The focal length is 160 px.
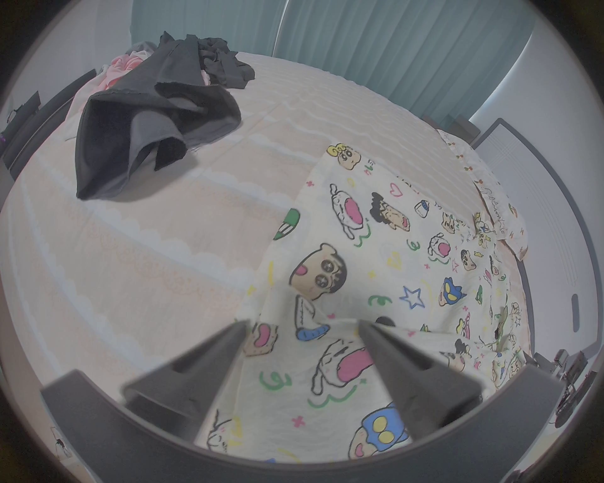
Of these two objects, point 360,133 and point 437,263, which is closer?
point 437,263

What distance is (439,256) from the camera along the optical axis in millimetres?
171

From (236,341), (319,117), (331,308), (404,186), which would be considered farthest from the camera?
(319,117)

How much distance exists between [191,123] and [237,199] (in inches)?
5.99

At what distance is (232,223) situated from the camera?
124 millimetres

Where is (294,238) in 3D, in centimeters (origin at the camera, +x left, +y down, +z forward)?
(0.5, -0.3, 13.0)

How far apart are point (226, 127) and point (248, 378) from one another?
25.9 cm

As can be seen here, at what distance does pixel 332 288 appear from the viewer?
0.120 metres

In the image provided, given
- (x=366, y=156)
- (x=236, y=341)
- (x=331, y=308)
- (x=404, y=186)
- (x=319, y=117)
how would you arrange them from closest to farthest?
(x=236, y=341), (x=331, y=308), (x=404, y=186), (x=366, y=156), (x=319, y=117)

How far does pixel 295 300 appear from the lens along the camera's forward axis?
0.351 ft

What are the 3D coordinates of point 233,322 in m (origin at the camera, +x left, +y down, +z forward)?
(0.044, 0.052, 0.094)

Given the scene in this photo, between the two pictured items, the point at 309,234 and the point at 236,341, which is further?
the point at 309,234

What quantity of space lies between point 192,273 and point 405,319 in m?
0.170

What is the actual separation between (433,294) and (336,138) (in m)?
0.254

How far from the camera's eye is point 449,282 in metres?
0.158

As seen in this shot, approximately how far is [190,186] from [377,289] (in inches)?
7.52

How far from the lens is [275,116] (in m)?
0.220

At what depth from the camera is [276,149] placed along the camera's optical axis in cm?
17.7

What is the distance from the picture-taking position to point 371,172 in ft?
0.657

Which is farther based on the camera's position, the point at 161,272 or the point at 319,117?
the point at 319,117

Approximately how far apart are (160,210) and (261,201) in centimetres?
9.0

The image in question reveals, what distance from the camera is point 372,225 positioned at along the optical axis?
162 millimetres

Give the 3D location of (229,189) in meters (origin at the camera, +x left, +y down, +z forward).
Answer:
(0.065, -0.047, 0.137)
